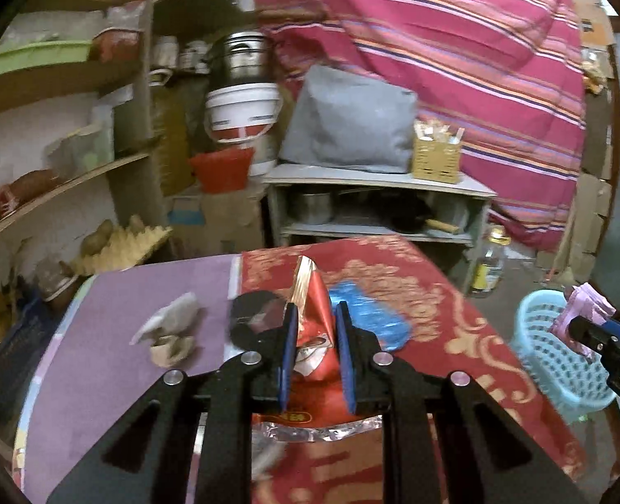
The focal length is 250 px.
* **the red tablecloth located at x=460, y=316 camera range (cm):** 30.4
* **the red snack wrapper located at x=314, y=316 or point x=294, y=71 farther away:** point x=294, y=71
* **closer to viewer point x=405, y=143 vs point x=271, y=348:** point x=271, y=348
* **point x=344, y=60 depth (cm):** 83.1
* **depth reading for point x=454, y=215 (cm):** 80.6
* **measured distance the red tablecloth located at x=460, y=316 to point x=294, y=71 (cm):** 113.1
